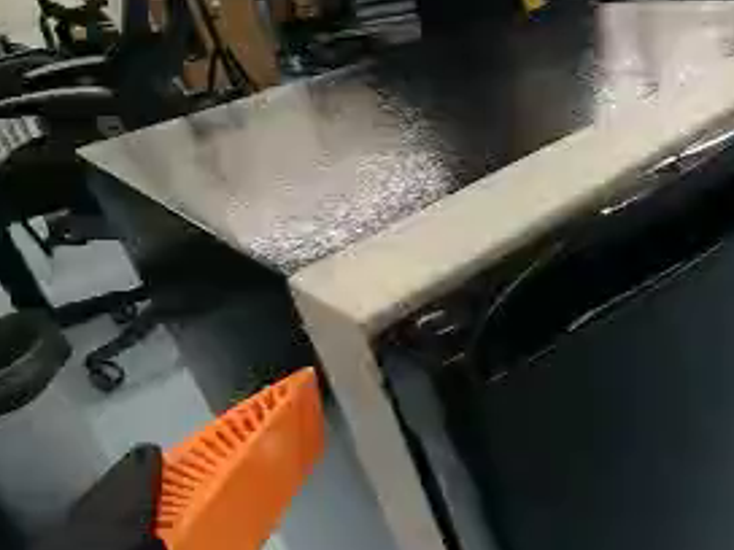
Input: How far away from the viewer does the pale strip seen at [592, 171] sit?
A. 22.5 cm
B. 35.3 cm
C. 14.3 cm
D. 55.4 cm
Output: A
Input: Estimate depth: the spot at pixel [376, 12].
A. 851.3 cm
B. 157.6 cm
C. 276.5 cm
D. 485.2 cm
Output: D
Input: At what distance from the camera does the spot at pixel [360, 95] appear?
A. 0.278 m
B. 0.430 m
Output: B
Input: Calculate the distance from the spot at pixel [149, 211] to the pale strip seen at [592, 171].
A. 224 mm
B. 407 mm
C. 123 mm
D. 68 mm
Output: A
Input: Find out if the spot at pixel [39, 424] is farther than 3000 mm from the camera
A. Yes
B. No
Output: B
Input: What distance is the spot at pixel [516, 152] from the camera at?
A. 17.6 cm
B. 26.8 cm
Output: B
